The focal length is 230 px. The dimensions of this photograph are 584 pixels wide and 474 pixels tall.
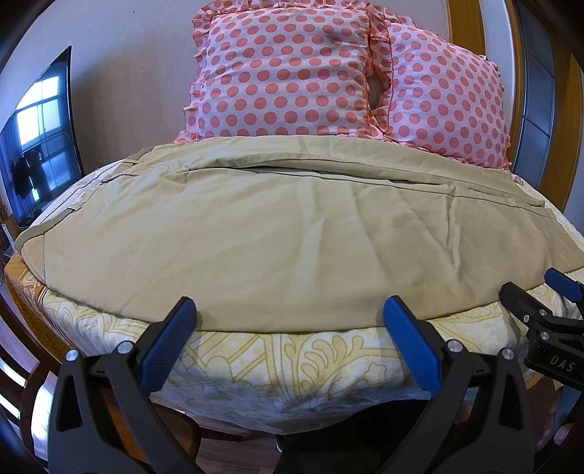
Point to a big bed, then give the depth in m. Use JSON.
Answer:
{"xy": [292, 365], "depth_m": 0.090}

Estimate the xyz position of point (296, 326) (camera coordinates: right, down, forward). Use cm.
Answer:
(0.3, 4.3, 10.4)

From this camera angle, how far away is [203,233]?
0.165 metres

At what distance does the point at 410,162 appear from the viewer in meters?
0.332

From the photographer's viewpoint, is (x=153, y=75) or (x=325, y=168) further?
(x=153, y=75)

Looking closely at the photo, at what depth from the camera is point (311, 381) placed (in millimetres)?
84

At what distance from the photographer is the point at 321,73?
15.43 inches

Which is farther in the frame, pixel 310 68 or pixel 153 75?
pixel 153 75

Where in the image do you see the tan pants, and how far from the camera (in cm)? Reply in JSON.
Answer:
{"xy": [292, 241], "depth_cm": 15.8}

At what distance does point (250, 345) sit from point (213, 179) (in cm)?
20.8

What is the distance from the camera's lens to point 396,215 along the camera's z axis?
189 mm

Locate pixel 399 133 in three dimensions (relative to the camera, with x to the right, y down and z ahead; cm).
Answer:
(25.1, -24.4, 43.5)

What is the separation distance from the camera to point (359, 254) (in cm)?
14.4

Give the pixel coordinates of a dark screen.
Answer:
[40, 146]

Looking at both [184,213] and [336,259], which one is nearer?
[336,259]

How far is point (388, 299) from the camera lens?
10.3cm

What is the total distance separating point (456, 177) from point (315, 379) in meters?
0.373

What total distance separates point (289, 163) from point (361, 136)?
24.6cm

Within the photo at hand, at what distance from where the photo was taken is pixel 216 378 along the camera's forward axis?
87mm
